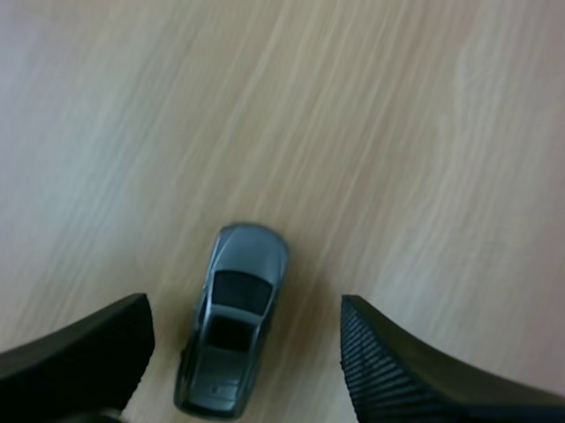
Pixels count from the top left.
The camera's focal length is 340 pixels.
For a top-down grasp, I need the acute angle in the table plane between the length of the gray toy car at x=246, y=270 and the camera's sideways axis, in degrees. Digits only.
75

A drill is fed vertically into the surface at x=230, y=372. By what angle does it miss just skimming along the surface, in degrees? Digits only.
86

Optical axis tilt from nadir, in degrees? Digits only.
5

